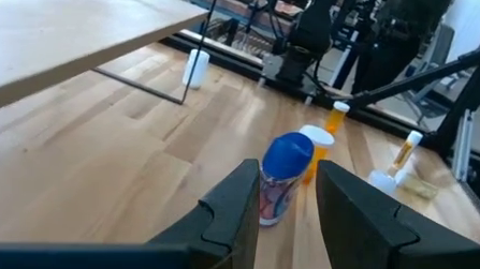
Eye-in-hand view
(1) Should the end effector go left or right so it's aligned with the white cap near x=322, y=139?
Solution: right
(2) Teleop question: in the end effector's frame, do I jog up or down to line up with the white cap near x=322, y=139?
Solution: down
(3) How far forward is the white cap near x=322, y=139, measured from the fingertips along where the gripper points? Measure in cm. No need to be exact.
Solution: 30 centimeters
